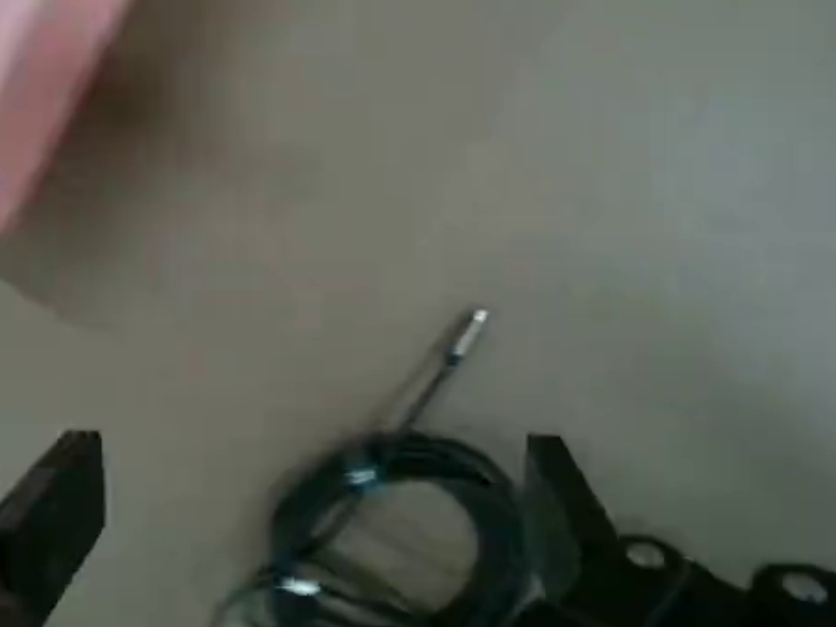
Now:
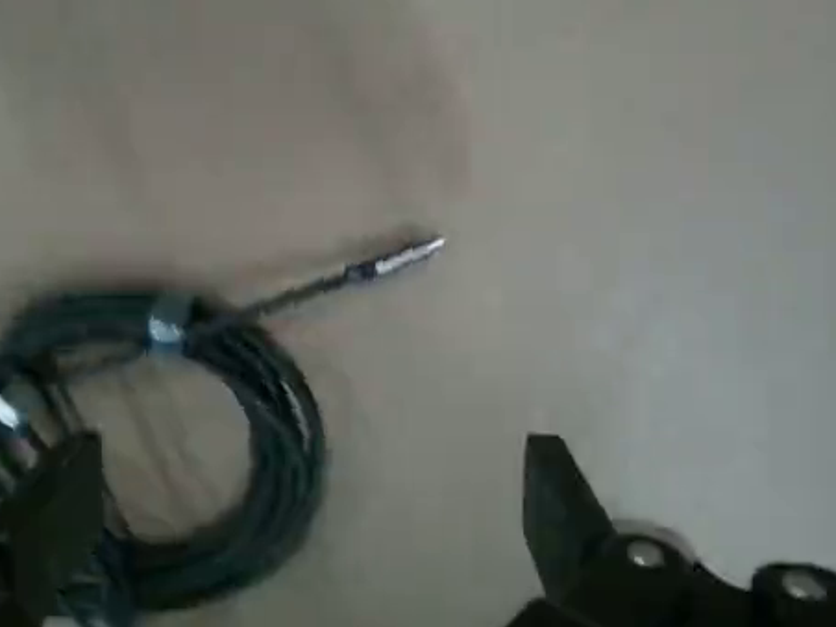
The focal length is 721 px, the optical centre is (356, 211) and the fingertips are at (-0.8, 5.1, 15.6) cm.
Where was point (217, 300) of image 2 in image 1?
[380, 434]
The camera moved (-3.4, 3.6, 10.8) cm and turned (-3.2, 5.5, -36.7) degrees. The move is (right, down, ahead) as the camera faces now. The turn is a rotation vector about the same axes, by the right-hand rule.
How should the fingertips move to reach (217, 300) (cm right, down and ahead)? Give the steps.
Same point in image 1: (380, 434)
Lens distortion: small
Without the rotation = (380, 434) rotated by (3.2, -5.5, 36.7) degrees = (190, 344)
Parallax in y = 344 − 300 = 44 px
Pixels from centre = 344 − 211 = 133 px
Depth = (focal length × move down − pixels from centre × move ahead) / parallax = (721 × 3.6 − 133 × 10.8) / 44 = (2595.6 − 1436.4) / 44 = 1159.2 / 44 = 26.3 cm
Right of the camera = (x − centre x) × depth / focal length = (217 − 356) × 26.3 / 721 = -5.1 cm
Down from the camera = (y − centre y) × depth / focal length = (300 − 211) × 26.3 / 721 = 3.2 cm
Offset = (right, down, depth) − fingertips = (-5.1, 3.2, 26.3) − (-0.8, 5.1, 15.6) = (-4.3, -1.9, 10.7) cm
Between the fingers? no
